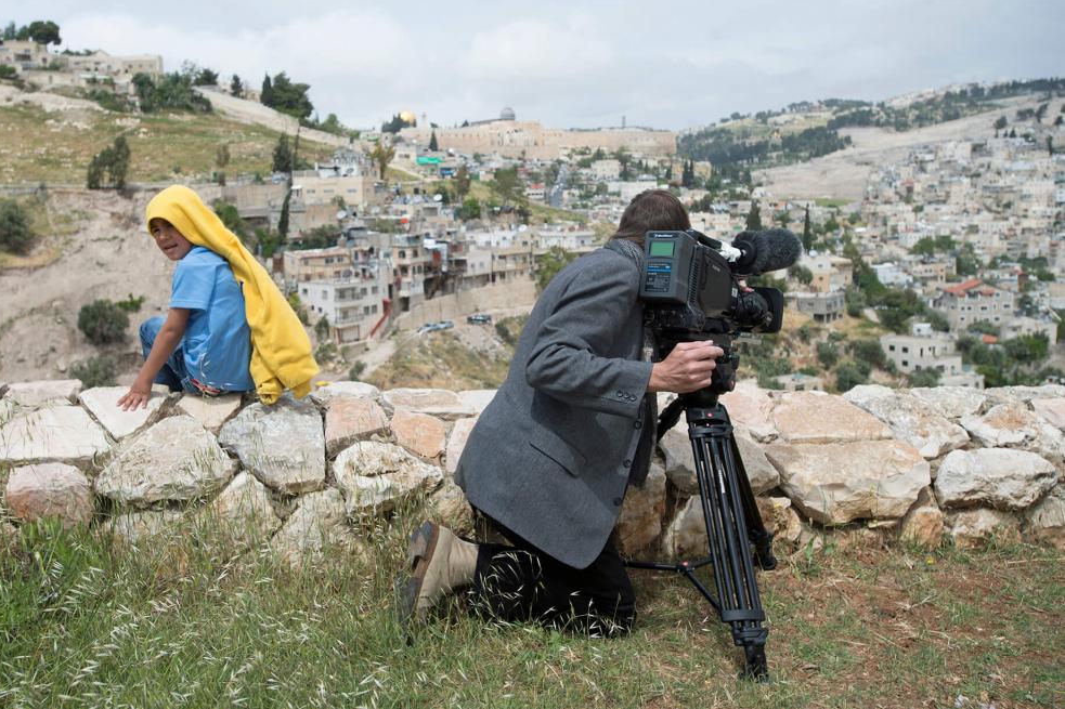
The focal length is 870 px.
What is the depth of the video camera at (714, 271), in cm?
179.1
